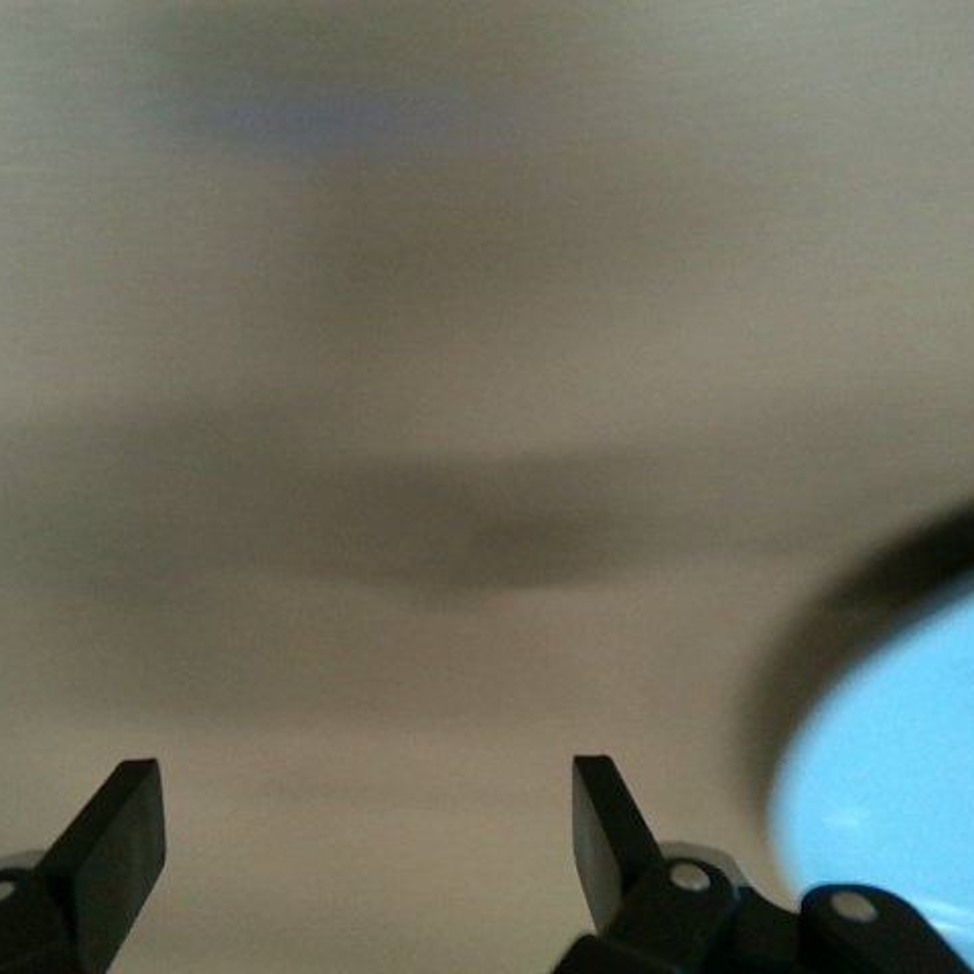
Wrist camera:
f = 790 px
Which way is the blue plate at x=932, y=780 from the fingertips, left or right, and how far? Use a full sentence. Laterally, the blue plate at x=932, y=780 lies away from the gripper tips by 16.0 cm to the right.
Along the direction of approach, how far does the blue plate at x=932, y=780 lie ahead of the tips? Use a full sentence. Looking down the gripper's axis, the fingertips are behind the blue plate at x=932, y=780 by 5.8 cm.
